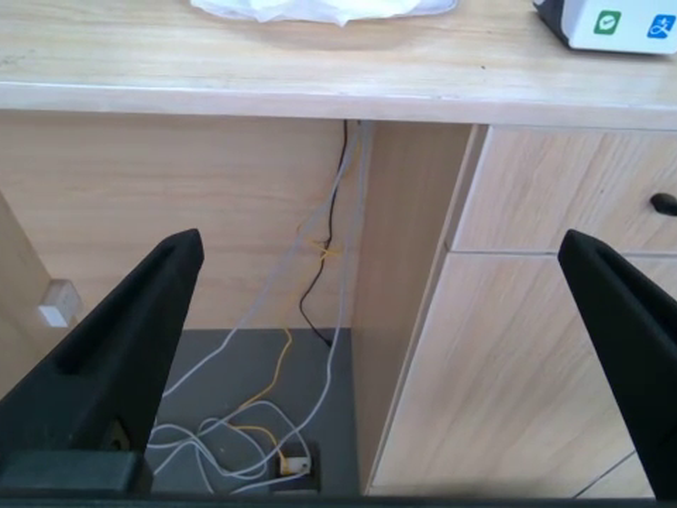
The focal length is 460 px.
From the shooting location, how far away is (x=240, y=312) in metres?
1.205

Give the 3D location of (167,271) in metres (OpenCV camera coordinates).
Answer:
(-0.039, 0.004, 0.106)

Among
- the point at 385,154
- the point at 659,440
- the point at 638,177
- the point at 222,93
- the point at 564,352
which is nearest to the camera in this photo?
the point at 659,440

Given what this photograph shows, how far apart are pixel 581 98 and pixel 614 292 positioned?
0.937 ft

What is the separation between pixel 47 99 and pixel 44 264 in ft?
2.946

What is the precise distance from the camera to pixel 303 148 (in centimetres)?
86.0

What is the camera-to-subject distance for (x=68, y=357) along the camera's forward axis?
0.268ft

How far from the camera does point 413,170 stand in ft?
1.740

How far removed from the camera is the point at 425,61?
1.152 feet

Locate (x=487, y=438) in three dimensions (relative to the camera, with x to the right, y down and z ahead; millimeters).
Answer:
(226, 283, 695)

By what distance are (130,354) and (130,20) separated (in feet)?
1.255

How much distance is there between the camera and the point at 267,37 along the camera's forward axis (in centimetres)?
36.7

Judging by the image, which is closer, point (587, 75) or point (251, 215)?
point (587, 75)

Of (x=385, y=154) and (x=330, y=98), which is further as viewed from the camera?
(x=385, y=154)

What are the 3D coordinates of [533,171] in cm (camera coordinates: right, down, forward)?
(16.1, -6.8, 38.0)

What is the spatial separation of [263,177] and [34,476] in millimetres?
868

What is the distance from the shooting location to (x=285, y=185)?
0.921 meters

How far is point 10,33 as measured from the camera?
358mm

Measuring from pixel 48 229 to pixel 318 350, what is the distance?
2.224 feet

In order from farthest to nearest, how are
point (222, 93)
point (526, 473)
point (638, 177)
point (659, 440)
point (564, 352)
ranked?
point (526, 473)
point (564, 352)
point (638, 177)
point (222, 93)
point (659, 440)

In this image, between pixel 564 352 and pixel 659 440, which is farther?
pixel 564 352

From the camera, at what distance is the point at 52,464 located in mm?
62

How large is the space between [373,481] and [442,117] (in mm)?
699
